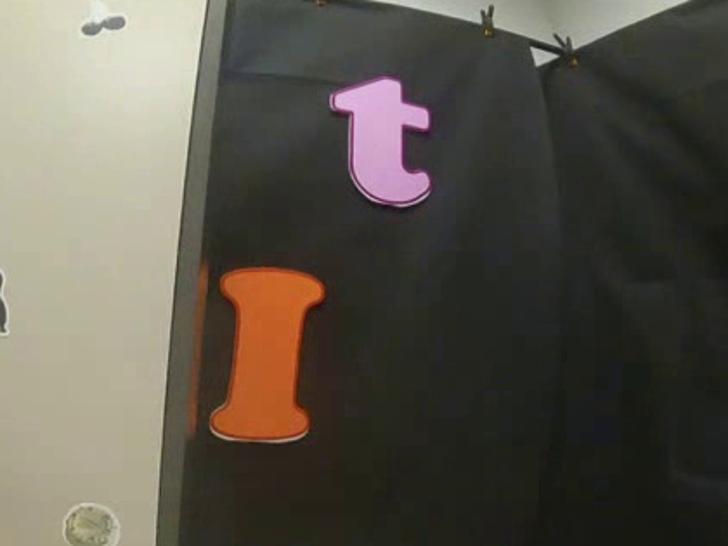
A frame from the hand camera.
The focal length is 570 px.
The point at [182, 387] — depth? 15.2 inches
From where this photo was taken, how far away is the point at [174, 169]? 16.0 inches
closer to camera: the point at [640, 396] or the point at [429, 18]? the point at [640, 396]
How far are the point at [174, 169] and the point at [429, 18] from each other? 41.7 inches
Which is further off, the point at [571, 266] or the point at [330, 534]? the point at [571, 266]
